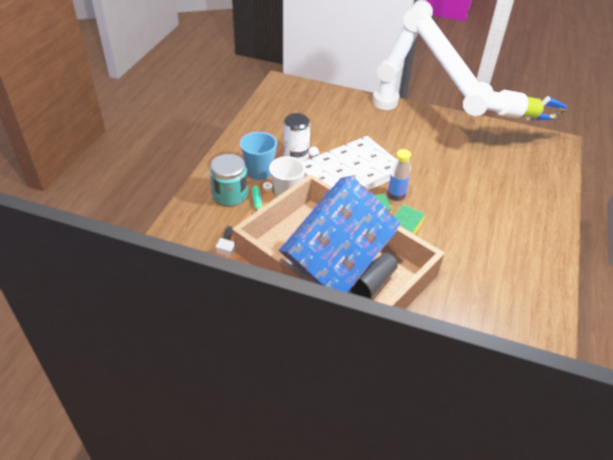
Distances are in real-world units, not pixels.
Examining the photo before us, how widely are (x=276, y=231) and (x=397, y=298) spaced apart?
36.1 cm

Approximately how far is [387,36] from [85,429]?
1.895 meters

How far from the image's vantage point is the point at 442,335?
2.192ft

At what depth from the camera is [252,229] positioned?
4.355ft

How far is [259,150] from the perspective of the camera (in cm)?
153.6

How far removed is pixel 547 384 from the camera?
0.664 meters

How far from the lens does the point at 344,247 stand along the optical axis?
1.177 m

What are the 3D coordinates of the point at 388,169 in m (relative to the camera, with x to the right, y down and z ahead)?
(0.213, -0.158, 1.531)

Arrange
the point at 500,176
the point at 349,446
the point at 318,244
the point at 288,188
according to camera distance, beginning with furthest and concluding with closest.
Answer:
the point at 500,176
the point at 288,188
the point at 318,244
the point at 349,446

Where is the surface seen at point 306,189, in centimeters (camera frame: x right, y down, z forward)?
(-0.1, -9.8, 142.2)

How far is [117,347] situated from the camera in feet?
3.174

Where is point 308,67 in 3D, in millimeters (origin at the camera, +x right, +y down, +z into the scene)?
(11, -741, 2687)

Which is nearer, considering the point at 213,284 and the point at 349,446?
the point at 213,284

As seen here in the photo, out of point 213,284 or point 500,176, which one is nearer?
point 213,284

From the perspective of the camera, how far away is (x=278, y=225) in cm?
140.0

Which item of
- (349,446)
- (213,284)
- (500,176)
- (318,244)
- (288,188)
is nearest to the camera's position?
(213,284)

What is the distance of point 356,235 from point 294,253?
13.7 centimetres

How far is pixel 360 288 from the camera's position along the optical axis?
1.262 meters

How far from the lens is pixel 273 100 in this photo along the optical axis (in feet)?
5.854

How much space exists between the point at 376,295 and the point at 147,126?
6.005 ft

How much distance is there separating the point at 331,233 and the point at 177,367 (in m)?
0.403

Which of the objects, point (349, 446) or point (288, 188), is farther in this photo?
point (288, 188)

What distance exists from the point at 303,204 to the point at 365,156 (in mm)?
241
